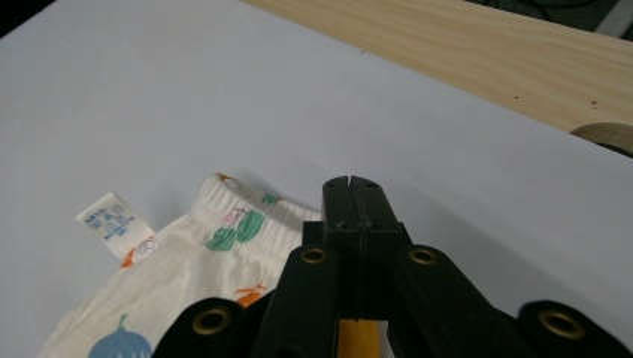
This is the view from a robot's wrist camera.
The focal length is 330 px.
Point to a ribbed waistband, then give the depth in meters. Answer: <247, 214>, 0.142 m
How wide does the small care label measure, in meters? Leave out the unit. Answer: 0.021
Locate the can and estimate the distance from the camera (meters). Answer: no can in view
